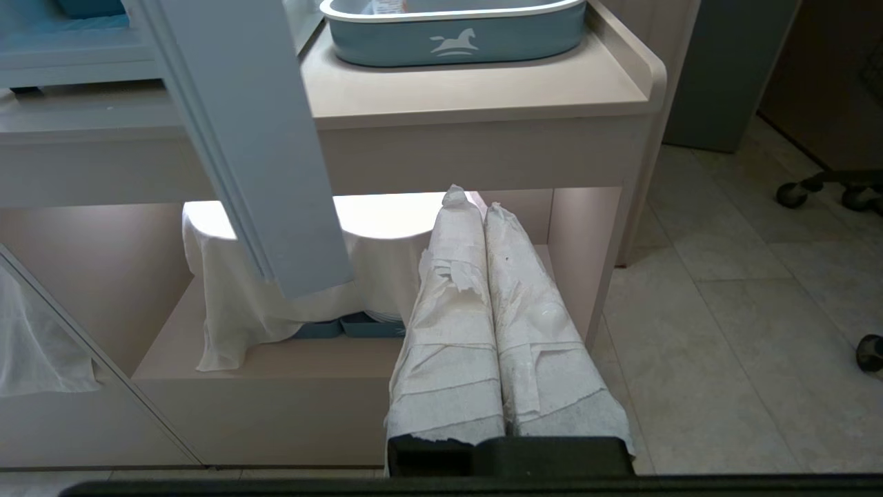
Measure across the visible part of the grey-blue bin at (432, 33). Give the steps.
Real size: about 31.3 cm
Endpoints: (331, 33), (582, 33)
Apparent size = 582 - 331 = 251 px
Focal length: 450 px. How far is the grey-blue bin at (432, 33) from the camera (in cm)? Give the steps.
Distance = focal length * real size / apparent size = 450 * 31.3 / 251 = 56.1 cm
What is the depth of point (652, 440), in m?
1.077
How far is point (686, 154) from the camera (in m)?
1.902
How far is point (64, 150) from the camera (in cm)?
49.5
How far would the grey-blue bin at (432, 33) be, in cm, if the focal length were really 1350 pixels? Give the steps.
Distance = focal length * real size / apparent size = 1350 * 31.3 / 251 = 168.3 cm
